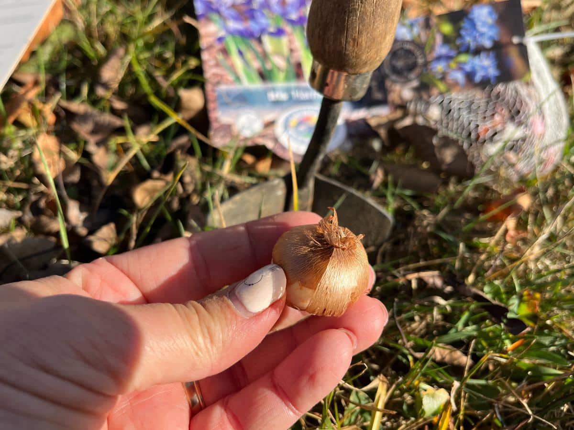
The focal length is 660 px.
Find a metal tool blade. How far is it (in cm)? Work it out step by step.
Position in the image: (322, 199)
Endpoints: (214, 209), (390, 215)
Size in the image = √((390 - 214)² + (215 - 209)²) = 176 px
Actual size ≈ 8.0 cm
Distance = focal length · actual size / size in the image = 660 · 8.0 / 176 = 30.0 cm
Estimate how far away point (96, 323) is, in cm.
20.8
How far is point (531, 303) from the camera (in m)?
0.281
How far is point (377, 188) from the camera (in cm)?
33.6
